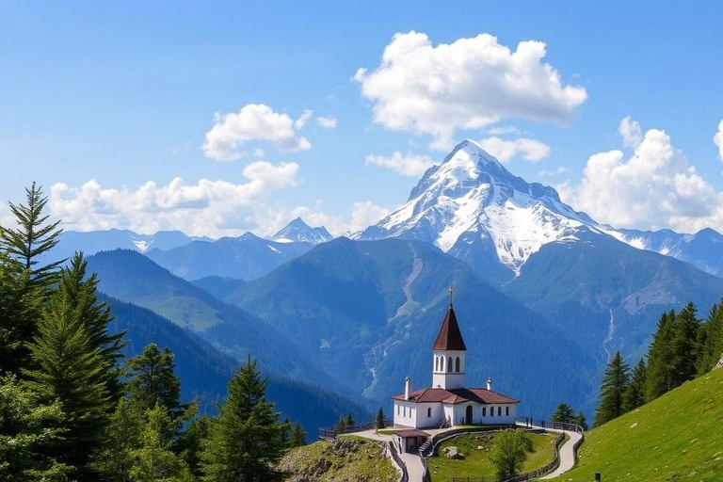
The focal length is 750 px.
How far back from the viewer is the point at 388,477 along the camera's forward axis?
252 feet

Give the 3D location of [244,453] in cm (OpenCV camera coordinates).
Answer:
(-813, 1472, 5178)

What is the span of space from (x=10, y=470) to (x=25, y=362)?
13.8 meters

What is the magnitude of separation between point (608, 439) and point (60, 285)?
49667 millimetres

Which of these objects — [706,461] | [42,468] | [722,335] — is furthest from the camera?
[722,335]

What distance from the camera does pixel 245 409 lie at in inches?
2119

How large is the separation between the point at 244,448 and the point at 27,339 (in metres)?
16.8

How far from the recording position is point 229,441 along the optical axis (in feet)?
170

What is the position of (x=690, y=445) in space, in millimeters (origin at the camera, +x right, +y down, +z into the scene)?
(19442, 12099, 44125)

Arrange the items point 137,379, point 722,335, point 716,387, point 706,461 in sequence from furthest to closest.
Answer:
point 722,335
point 137,379
point 716,387
point 706,461

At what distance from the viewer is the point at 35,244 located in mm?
51594

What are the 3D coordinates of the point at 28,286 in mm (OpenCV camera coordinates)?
(-21447, 2942, 48125)

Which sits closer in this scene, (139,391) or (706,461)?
(706,461)

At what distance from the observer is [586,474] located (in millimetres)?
52188

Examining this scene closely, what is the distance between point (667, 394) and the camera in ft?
242

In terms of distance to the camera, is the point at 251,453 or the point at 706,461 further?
the point at 251,453

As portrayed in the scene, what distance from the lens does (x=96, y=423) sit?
35469mm

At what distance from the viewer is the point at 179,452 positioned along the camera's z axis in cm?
6825

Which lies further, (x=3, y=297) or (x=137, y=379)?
(x=137, y=379)

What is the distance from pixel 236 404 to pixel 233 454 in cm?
352

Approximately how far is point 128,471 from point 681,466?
31496mm

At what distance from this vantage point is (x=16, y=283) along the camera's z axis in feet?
144

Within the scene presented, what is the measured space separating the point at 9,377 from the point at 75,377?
10.1 ft
